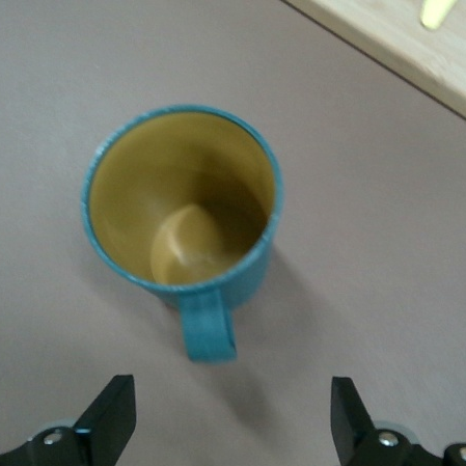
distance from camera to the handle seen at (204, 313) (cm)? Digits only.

15.9

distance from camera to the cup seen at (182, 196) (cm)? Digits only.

24.3

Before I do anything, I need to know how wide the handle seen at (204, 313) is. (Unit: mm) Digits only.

19

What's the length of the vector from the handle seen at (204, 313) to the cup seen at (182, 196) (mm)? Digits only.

105

